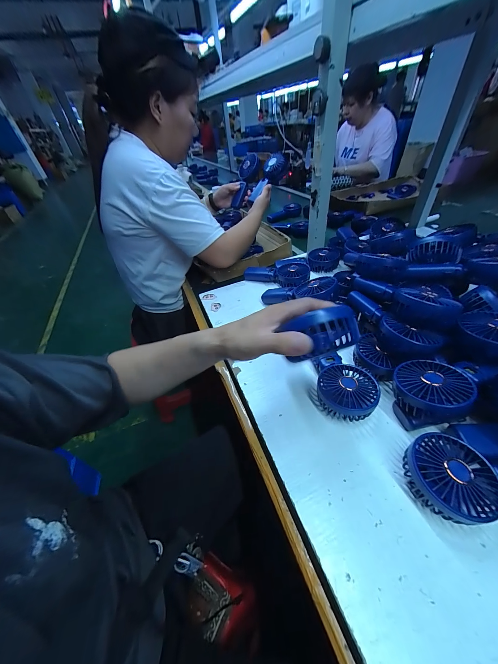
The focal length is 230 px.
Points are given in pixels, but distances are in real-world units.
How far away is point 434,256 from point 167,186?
0.603 m

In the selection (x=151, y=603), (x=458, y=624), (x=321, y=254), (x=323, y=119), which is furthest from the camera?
(x=321, y=254)

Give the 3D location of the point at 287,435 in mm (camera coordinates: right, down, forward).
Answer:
(58, 154, 345)

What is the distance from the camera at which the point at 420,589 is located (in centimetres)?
22.6

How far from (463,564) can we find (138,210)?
0.809 m

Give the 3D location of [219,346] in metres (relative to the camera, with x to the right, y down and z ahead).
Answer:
(-0.035, 0.017, 0.271)

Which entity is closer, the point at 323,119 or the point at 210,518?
the point at 210,518

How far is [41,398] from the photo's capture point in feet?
0.787

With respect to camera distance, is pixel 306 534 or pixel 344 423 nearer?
pixel 306 534

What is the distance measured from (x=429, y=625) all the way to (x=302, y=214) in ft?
4.221

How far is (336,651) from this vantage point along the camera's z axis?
22.0 centimetres

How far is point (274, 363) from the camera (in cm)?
44.0

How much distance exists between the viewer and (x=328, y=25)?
0.460 metres

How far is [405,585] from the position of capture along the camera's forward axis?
228 millimetres

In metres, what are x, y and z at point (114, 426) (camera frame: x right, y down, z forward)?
(-0.727, 0.512, 1.252)

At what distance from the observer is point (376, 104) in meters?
1.563

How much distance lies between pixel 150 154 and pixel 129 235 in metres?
0.203

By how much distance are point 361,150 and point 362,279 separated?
1.883 meters

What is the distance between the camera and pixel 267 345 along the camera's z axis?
0.232 metres

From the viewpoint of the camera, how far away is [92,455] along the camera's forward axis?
1182mm

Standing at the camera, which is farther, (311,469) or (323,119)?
(323,119)

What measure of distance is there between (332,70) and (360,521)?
0.776 metres

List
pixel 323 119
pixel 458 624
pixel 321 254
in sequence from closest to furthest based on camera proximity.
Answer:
pixel 458 624 < pixel 323 119 < pixel 321 254
